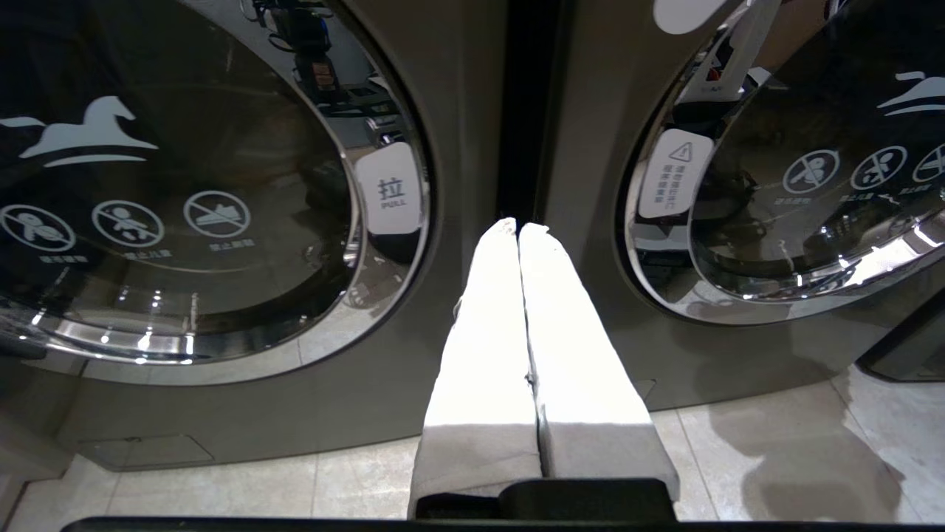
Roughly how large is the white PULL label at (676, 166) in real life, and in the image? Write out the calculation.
True size ≈ 9.0 cm
Endpoints: (658, 216), (689, 132)
Size in pixels = √((689 - 658)² + (216 - 132)²) = 90 px
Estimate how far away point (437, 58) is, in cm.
35.9
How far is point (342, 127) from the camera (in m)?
0.385
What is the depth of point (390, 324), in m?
0.596
